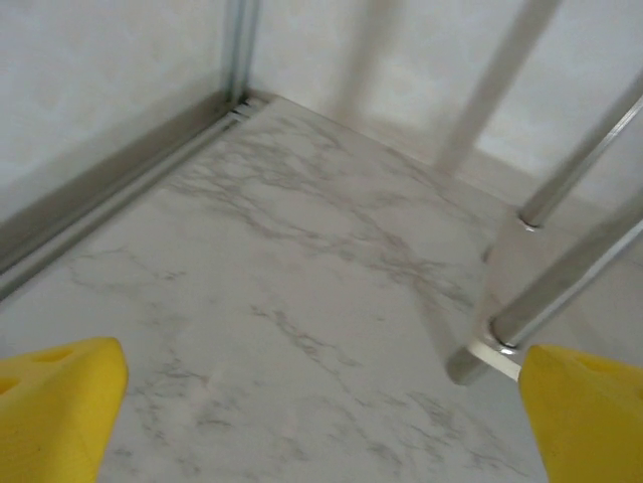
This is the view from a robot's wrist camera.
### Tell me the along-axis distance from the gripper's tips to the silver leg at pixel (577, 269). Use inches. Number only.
4.7

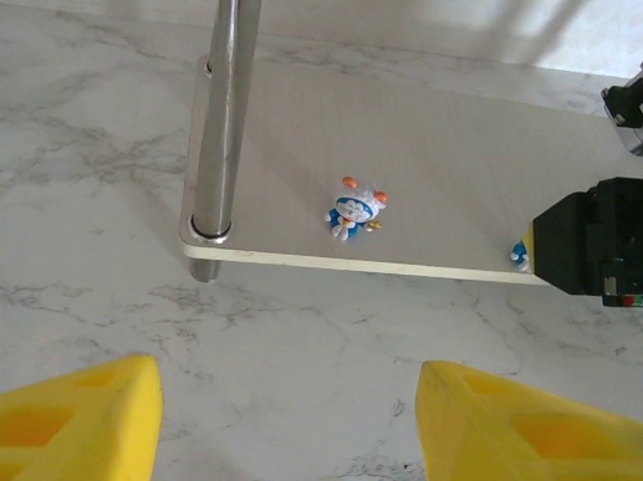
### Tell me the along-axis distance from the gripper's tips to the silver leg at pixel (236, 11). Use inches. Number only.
5.9

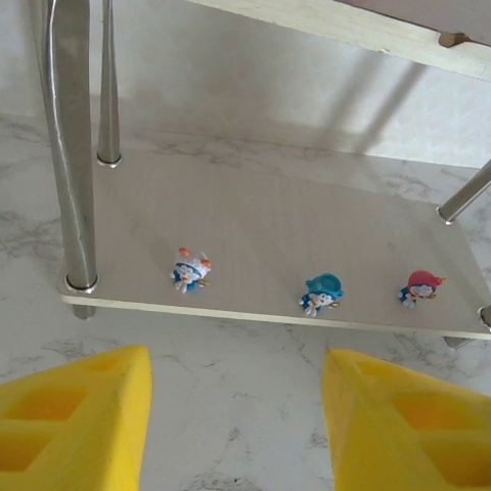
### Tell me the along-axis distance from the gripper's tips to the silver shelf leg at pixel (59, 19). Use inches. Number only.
5.1

